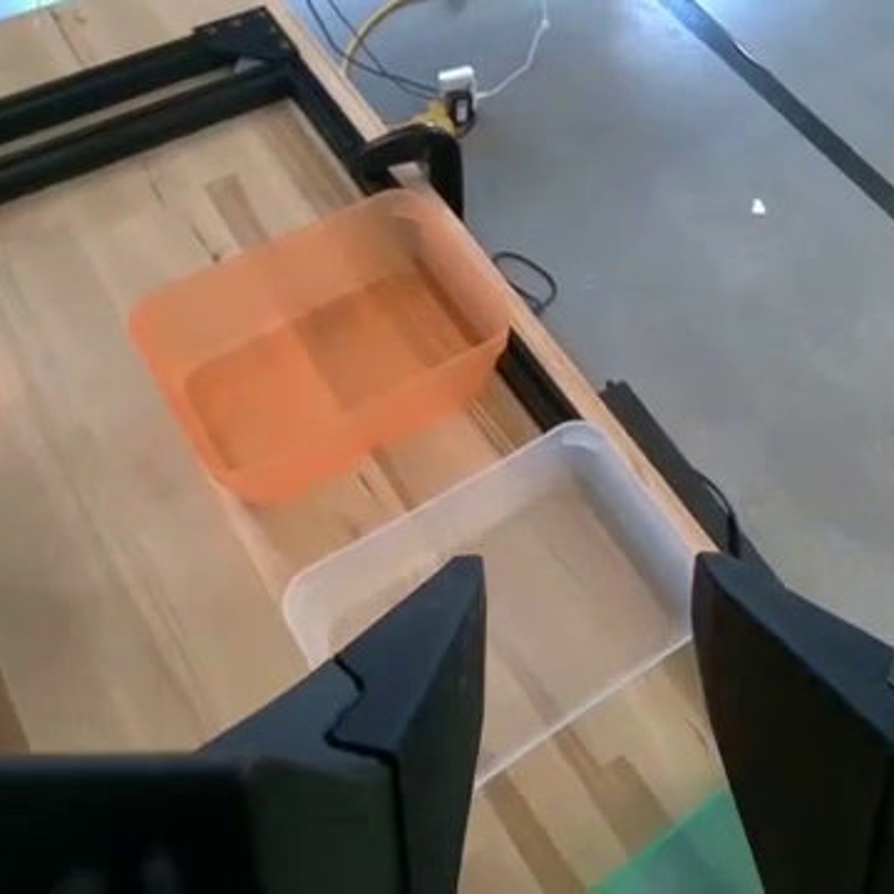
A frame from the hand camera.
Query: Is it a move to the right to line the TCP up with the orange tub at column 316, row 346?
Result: Nope
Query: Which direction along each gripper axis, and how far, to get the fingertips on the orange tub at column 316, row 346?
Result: Left 14.3 cm, then down 6.3 cm, then forward 40.5 cm
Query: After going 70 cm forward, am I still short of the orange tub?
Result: Nope
